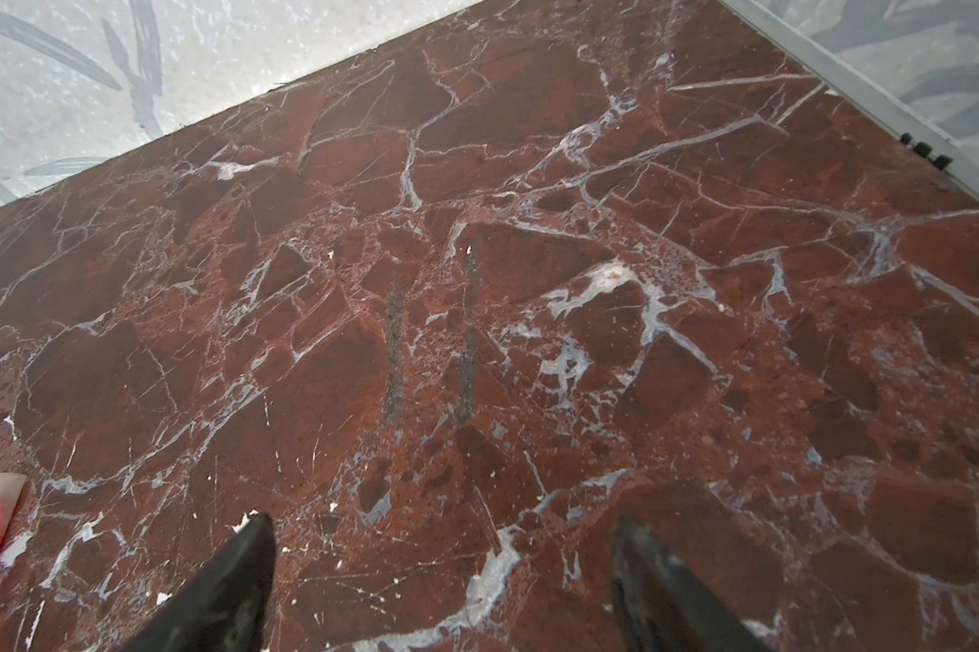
For a person standing where the camera is and facing the same way, which hand, right or left, is farther from the translucent pen cap located at 7,484?
right

Could a small rightward step, from the camera's view, help line the gripper up with the translucent pen cap located at 7,484?
no

